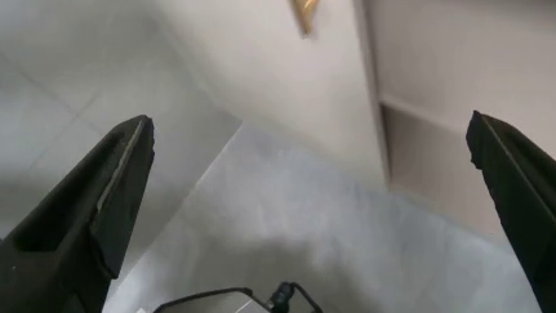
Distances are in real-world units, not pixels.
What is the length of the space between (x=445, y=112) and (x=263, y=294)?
1.821ft

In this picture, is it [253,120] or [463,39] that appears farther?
[253,120]

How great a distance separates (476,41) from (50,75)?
2.036 ft

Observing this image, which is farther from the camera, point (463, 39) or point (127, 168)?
point (463, 39)

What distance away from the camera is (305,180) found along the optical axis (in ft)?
3.09

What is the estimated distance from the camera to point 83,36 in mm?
658

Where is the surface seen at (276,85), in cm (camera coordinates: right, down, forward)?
(-0.1, -10.8, 63.3)

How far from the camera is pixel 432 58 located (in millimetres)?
528

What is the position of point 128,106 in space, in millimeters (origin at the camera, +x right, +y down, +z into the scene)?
(-278, -95, 785)

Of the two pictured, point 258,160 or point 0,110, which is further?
point 258,160

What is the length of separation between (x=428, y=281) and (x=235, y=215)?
42.5cm

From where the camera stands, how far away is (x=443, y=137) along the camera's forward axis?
751 millimetres

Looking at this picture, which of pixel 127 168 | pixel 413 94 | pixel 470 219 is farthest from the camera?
pixel 470 219

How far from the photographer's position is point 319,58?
48.6 cm

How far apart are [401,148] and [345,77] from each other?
324 millimetres

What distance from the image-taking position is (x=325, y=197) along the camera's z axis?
0.91 m

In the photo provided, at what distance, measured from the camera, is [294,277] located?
87.1 cm

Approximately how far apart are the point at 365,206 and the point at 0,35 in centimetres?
69.6

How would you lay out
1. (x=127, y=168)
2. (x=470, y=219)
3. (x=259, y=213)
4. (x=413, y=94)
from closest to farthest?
1. (x=127, y=168)
2. (x=413, y=94)
3. (x=470, y=219)
4. (x=259, y=213)

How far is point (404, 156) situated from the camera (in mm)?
774

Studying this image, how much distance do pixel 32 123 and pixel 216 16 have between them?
363 mm

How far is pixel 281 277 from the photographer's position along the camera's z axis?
87.8cm

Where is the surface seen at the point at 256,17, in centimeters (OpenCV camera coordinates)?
(-2.5, -16.0, 47.7)
